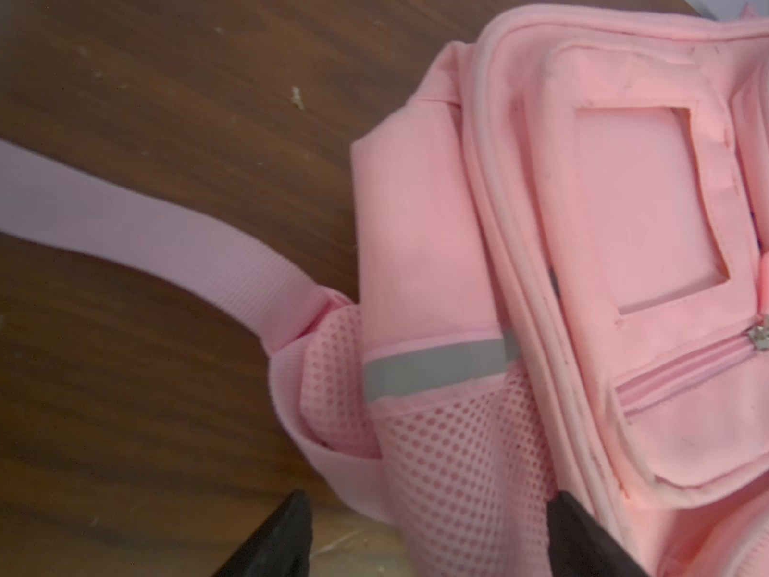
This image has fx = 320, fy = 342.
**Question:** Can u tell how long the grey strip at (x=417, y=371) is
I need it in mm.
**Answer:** 50

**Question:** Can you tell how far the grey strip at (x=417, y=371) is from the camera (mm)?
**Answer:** 91

